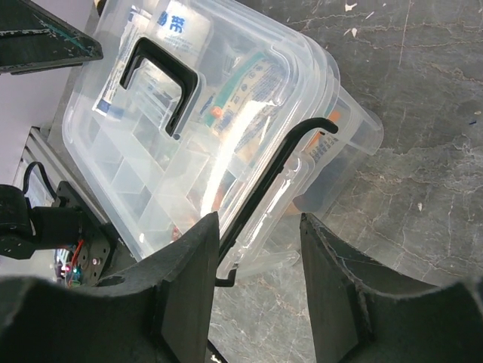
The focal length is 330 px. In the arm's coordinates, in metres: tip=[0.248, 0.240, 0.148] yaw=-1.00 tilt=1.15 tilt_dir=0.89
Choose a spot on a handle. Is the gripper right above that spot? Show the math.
Handle: pixel (147, 51)
Going straight down, the gripper lands at: (276, 220)
Offset right in the picture ≈ -0.094 m
Offset up in the picture ≈ 0.115 m
Picture right, in the arm's axes = (cos(yaw), sin(yaw)) = (cos(-1.00), sin(-1.00)) = (0.540, -0.841)
Picture up, in the arm's axes = (-sin(yaw), cos(yaw)) = (0.841, 0.540)
Move = offset right × picture right + offset up × picture up = -0.094 × (0.540, -0.841) + 0.115 × (0.841, 0.540) = (0.046, 0.141) m
New position = tip + move = (0.248, 0.240) + (0.046, 0.141) = (0.294, 0.381) m
Distance to move = √(0.046² + 0.141²) = 0.148 m
Lined up (within 0.02 m)? 0.148 ≥ 0.02, so no
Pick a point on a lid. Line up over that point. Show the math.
Lid: pixel (209, 79)
Going straight down, the gripper lands at: (276, 220)
Offset right in the picture ≈ -0.040 m
Offset up in the picture ≈ 0.082 m
Picture right, in the arm's axes = (cos(yaw), sin(yaw)) = (cos(-1.00), sin(-1.00)) = (0.540, -0.841)
Picture up, in the arm's axes = (-sin(yaw), cos(yaw)) = (0.841, 0.540)
Move = offset right × picture right + offset up × picture up = -0.040 × (0.540, -0.841) + 0.082 × (0.841, 0.540) = (0.047, 0.078) m
New position = tip + move = (0.248, 0.240) + (0.047, 0.078) = (0.295, 0.318) m
Distance to move = √(0.047² + 0.078²) = 0.091 m
Lined up to begin with (within 0.02 m)? 0.091 ≥ 0.02, so no
